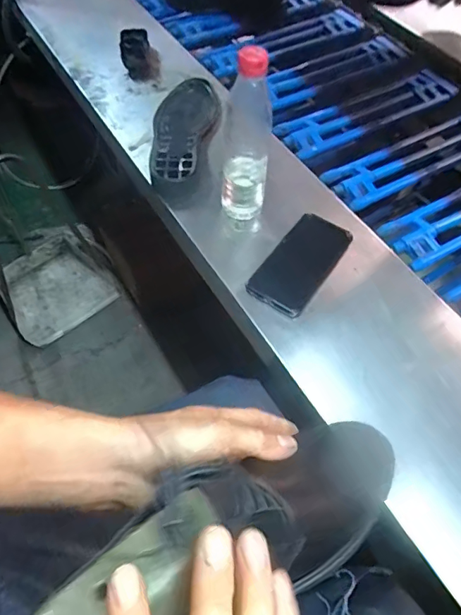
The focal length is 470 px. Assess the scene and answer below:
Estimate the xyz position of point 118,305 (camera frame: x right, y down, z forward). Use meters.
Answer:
(-0.376, -0.006, 1.562)

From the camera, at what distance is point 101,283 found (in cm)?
163.1

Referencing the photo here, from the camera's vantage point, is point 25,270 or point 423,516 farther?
point 25,270

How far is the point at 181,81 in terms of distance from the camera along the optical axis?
0.888 meters

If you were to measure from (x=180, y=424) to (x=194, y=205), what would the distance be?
46.8 centimetres

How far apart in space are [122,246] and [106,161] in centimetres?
30.3

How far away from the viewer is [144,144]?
0.780 metres

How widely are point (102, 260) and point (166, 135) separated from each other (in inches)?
37.69

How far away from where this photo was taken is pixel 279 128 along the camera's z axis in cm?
87.2

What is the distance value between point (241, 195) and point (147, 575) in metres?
0.516

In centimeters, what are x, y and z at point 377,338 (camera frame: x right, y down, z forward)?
(18.1, 3.9, 57.6)

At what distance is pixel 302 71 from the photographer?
996 mm

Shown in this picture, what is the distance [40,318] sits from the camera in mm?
1525

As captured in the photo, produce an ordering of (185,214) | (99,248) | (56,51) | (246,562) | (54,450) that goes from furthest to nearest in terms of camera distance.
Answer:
1. (99,248)
2. (56,51)
3. (185,214)
4. (54,450)
5. (246,562)

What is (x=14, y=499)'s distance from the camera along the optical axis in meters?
0.292

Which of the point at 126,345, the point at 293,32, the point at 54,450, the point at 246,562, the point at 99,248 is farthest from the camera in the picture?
the point at 99,248

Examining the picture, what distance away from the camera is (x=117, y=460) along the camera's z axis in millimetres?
288

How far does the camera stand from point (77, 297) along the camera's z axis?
5.260 feet

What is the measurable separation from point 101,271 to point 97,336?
10.79 inches

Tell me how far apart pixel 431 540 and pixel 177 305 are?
1.222m

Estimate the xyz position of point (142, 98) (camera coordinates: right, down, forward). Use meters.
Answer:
(-0.163, -0.388, 0.868)

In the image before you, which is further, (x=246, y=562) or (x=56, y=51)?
(x=56, y=51)

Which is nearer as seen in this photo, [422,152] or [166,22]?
[422,152]
